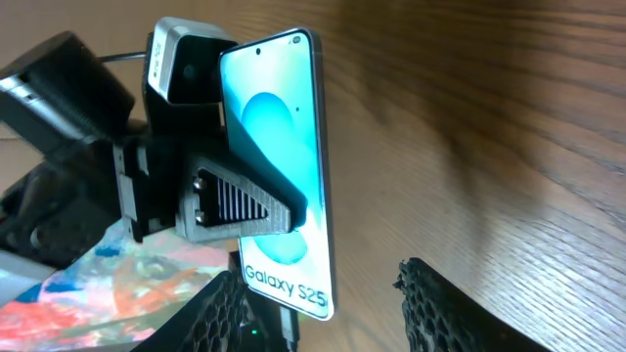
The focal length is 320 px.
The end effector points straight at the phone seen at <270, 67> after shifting 2.0 centimetres to the left and 5.4 centimetres up.
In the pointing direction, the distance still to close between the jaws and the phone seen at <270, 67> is 8.9 centimetres.
